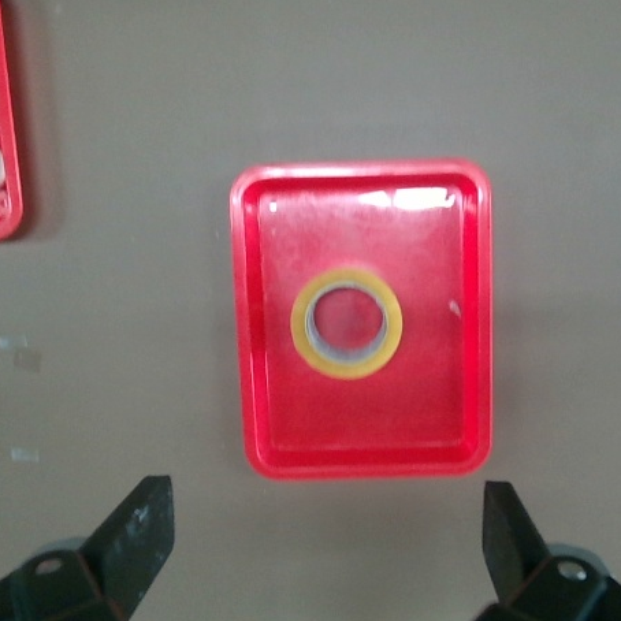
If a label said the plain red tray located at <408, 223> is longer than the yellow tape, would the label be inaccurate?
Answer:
No
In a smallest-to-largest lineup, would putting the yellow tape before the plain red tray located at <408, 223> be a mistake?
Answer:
No
